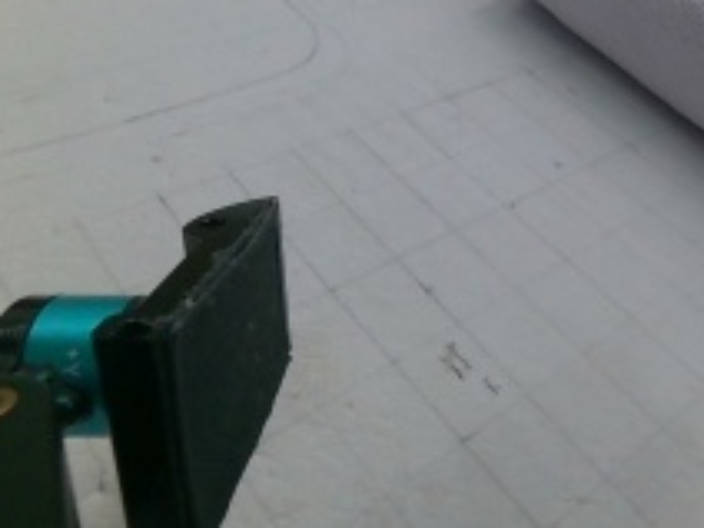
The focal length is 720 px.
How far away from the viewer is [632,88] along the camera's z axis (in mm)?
252

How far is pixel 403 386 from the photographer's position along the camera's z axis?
0.158 m

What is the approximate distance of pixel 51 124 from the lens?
0.668ft

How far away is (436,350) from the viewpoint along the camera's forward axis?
0.164 meters

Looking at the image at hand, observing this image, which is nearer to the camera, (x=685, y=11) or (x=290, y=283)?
(x=290, y=283)

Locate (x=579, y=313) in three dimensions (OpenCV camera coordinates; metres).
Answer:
(0.057, 0.013, 0.175)

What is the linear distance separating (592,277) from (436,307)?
0.148 ft

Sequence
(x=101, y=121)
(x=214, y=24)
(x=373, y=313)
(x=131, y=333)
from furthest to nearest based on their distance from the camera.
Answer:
(x=214, y=24)
(x=101, y=121)
(x=373, y=313)
(x=131, y=333)

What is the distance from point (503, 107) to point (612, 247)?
6.6 centimetres

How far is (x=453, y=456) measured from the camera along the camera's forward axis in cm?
14.7

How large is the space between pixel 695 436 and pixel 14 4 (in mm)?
236

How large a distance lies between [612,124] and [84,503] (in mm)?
193

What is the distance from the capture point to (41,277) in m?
0.169

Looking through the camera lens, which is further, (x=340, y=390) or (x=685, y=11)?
(x=685, y=11)

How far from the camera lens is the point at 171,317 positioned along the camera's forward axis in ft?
0.239

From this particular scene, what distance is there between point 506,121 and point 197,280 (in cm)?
16.9

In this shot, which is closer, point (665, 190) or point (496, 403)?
point (496, 403)

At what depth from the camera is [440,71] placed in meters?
0.243

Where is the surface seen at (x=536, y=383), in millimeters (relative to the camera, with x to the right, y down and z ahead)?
(42, 27, 161)

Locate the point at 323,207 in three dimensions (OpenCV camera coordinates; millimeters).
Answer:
(-7, -15, 192)

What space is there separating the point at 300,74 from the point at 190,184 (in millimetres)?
61

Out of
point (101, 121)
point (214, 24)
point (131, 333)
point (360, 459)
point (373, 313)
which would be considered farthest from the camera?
point (214, 24)

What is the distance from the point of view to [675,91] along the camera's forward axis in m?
0.228
